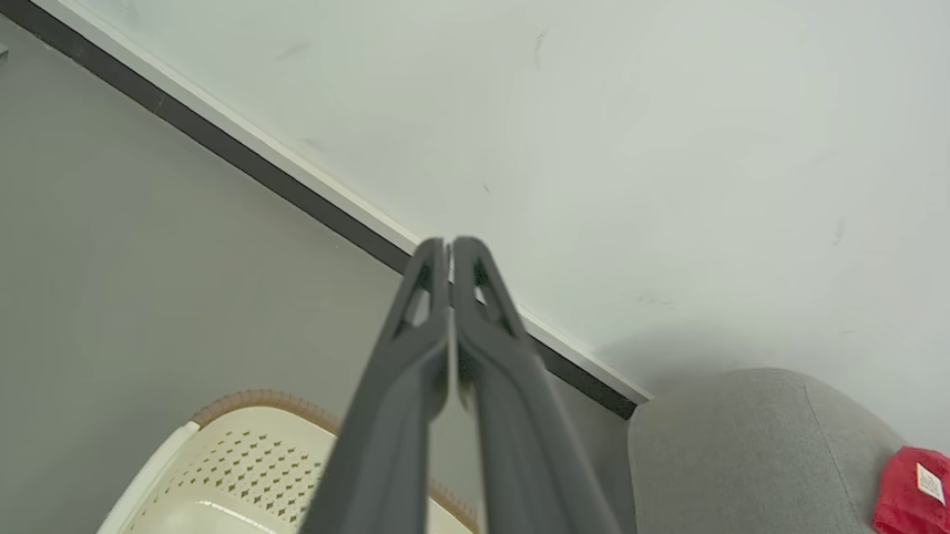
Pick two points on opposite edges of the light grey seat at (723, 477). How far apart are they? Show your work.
Actual size: about 25.1 cm
Edge pixels: (632, 477), (878, 477)
Size in the image = 878 - 632 = 246 px
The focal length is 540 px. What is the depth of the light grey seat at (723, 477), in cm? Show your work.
Distance = focal length * actual size / size in the image = 540 * 25.1 / 246 = 55.1 cm
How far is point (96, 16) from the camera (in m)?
0.62
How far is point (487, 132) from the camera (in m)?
0.64
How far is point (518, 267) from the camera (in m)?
0.76
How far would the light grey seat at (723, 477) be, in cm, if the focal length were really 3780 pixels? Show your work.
Distance = focal length * actual size / size in the image = 3780 * 25.1 / 246 = 385.7 cm
